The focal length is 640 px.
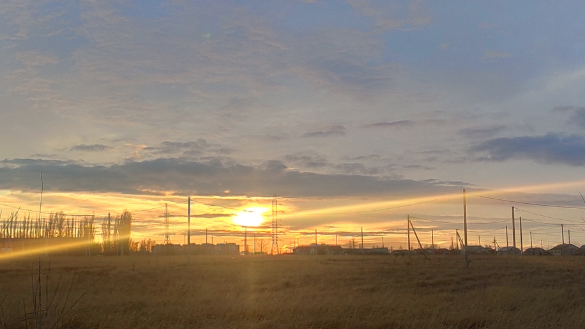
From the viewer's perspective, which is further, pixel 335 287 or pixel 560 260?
pixel 560 260

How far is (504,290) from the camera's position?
22762 mm

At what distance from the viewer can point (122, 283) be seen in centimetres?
2728

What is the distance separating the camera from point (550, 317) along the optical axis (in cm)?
1518

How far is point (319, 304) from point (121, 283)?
41.0ft

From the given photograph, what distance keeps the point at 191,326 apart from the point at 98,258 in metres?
67.0

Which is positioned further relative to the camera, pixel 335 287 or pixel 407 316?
pixel 335 287

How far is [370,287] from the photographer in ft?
81.6

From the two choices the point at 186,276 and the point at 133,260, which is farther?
the point at 133,260

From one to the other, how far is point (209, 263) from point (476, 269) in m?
29.0

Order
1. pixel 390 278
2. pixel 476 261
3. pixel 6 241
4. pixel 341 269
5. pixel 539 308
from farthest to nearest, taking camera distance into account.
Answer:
pixel 476 261, pixel 341 269, pixel 390 278, pixel 539 308, pixel 6 241

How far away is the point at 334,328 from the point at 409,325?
5.03 feet

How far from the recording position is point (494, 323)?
14.0m

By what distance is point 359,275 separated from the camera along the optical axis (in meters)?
34.0

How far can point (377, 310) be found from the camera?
633 inches

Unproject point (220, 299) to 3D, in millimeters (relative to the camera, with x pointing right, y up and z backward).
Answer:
(-2253, -4088, -19351)

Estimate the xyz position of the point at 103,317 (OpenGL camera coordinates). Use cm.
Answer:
(-423, -339, -1399)

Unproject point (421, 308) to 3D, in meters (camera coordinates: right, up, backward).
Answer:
(3.08, -3.55, -16.35)

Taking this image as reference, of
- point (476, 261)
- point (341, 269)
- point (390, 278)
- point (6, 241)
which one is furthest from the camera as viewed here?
point (476, 261)

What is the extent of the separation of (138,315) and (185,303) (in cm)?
353

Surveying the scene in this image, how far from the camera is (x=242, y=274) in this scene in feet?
125

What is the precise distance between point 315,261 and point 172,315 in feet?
184

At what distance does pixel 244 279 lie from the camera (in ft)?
105
